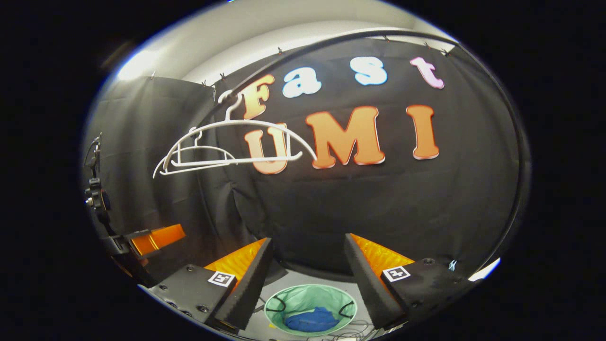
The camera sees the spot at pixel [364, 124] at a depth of 68.1 centimetres.
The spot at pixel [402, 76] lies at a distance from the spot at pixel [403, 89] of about 11.3 centimetres.
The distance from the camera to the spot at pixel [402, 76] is 55.1 centimetres.
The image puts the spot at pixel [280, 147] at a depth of 86.3 centimetres.
